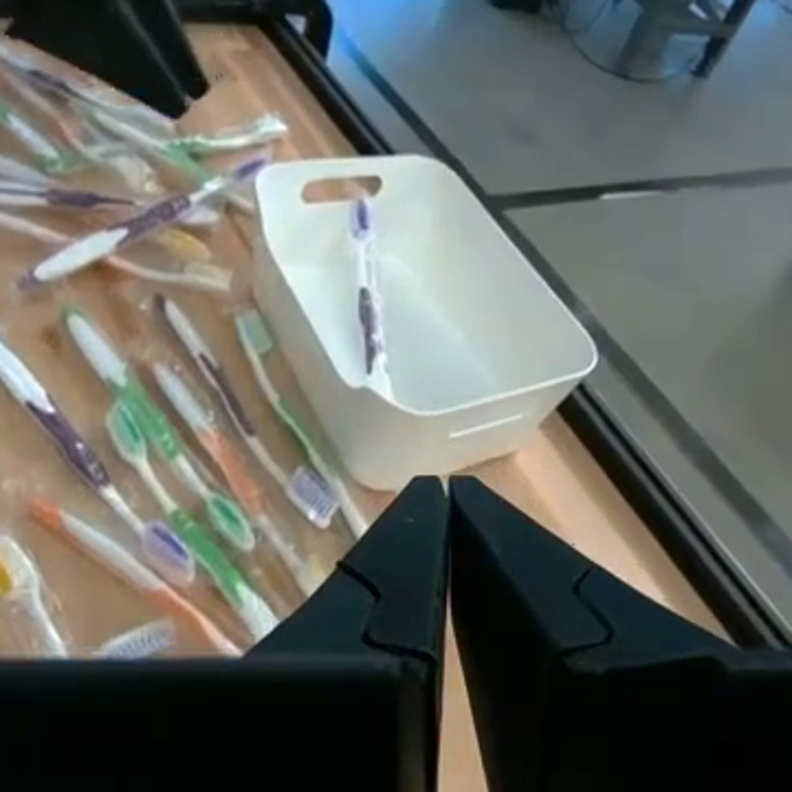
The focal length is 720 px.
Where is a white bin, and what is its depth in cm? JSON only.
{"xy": [491, 350], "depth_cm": 45.0}
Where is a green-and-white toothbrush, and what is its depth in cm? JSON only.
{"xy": [111, 366], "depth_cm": 38.3}
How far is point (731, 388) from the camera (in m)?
1.898
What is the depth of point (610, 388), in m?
1.766
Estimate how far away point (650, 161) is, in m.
2.613
